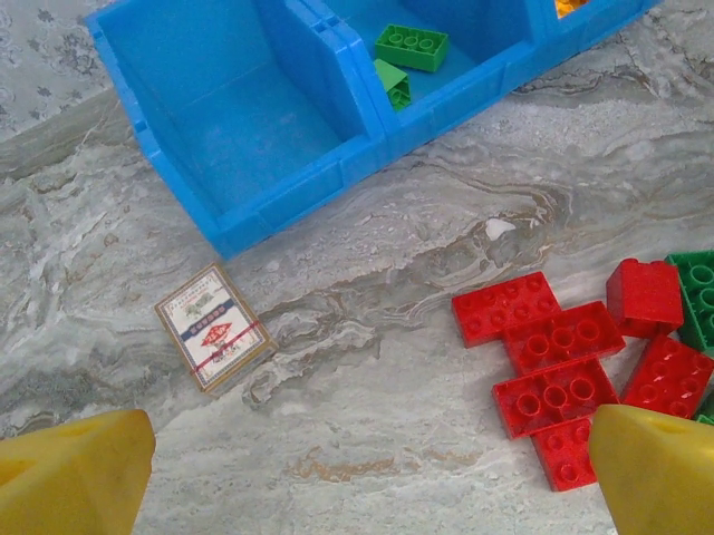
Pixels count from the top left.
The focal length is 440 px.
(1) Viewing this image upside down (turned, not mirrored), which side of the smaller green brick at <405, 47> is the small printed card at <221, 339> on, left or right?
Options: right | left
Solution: right
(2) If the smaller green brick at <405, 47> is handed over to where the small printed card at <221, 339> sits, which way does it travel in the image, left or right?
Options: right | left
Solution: left
